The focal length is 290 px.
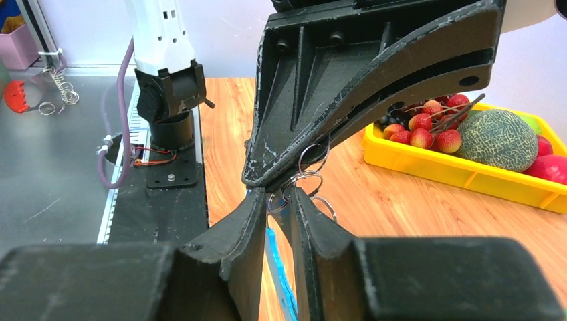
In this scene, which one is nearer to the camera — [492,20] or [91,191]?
[492,20]

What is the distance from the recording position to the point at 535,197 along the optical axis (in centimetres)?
46.7

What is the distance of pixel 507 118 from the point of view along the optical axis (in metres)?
0.456

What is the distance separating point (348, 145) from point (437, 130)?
0.157m

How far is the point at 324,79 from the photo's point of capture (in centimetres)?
13.5

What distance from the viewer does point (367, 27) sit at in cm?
12.1

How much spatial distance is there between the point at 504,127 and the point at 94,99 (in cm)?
72.6

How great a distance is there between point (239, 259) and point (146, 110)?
0.383m

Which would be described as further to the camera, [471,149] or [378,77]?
[471,149]

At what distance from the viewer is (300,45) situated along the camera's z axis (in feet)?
0.444

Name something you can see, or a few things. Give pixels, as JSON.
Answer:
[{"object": "blue strip", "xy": [277, 267]}]

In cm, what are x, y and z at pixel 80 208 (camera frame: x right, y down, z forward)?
(-26.2, 6.5, 37.1)

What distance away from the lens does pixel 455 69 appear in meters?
0.118

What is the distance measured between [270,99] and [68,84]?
60.4cm

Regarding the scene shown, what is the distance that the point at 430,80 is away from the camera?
12.4 cm

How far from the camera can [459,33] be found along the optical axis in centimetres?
10.2

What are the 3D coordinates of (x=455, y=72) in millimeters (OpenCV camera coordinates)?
(73, -36, 119)

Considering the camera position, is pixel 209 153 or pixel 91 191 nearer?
pixel 91 191
